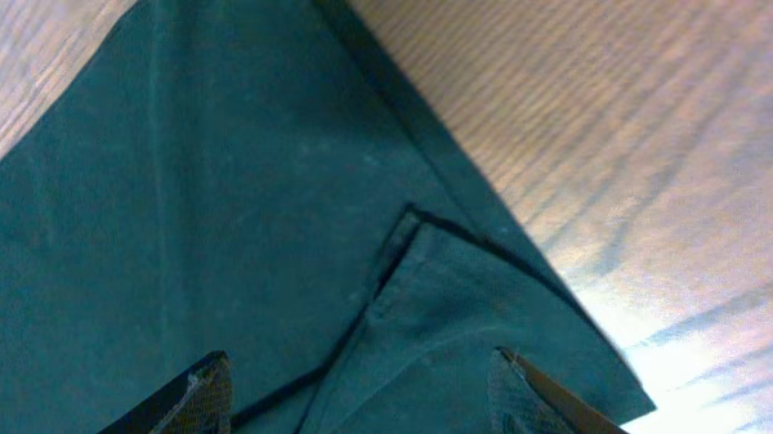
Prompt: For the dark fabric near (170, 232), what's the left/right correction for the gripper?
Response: Should be 0.105 meters left.

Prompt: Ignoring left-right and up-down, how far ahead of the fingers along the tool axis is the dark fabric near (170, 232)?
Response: About 0.138 meters, forward only.

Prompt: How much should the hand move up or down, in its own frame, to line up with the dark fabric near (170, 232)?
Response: Shift 0.027 meters down.

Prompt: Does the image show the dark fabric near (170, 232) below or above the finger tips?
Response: The dark fabric near (170, 232) appears above the finger tips in the image.

